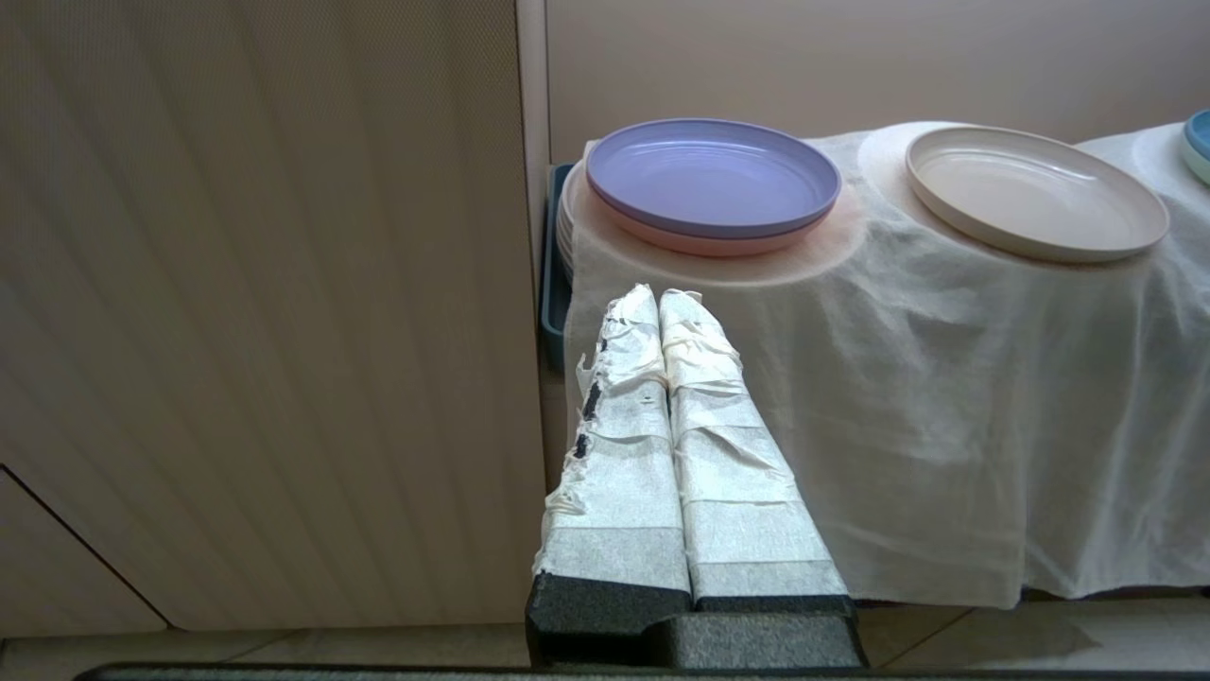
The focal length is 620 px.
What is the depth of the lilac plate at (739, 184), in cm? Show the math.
Physical size ≈ 19.2 cm
Opposite edges: (584, 165), (837, 197)
Apparent size = √((837 - 584)² + (197 - 165)²) = 255 px
Distance = focal length × physical size / apparent size = 620 × 19.2 / 255 = 46.7 cm
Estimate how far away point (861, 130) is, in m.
0.62
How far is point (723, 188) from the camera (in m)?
0.49
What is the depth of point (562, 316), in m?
0.43
